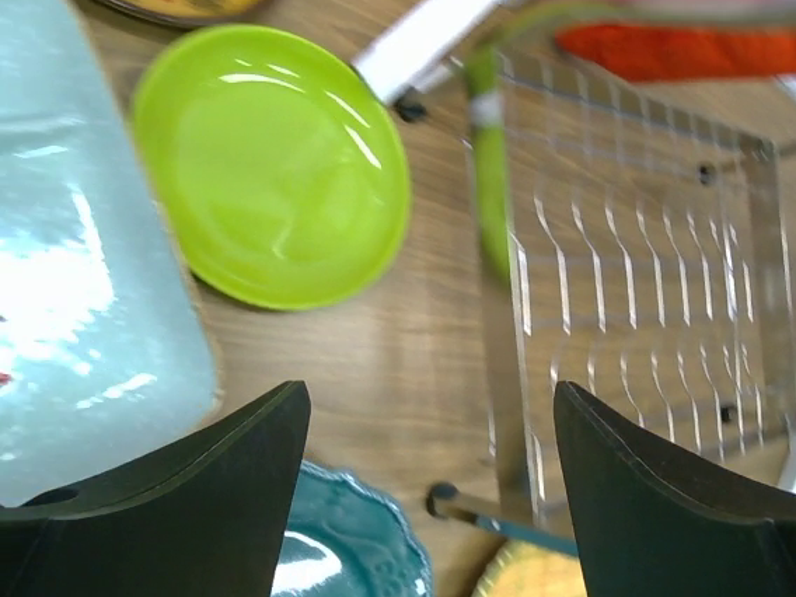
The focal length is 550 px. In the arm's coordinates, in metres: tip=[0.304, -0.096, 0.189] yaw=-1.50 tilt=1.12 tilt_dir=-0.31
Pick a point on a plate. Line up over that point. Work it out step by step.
Plate: at (353, 578)
Spot straight below the gripper: (237, 391)
Gap right in the image: about 0.067 m
Gap up in the image: about -0.106 m
Image right, in the arm's axes = (cos(yaw), sin(yaw)) = (cos(-1.50), sin(-1.50)) = (0.071, -0.997)
Image up, in the arm's axes = (-sin(yaw), cos(yaw)) = (0.997, 0.071)
Move = gap right * image right + gap up * image up = 0.067 * (0.071, -0.997) + (-0.106) * (0.997, 0.071) = (-0.101, -0.074) m
New position = tip + move = (0.304, -0.096) + (-0.101, -0.074) = (0.203, -0.170) m
Length of the move = sqrt((-0.101)^2 + (-0.074)^2) = 0.125 m
Already lined up (within 0.02 m)? 0.125 >= 0.02, so no
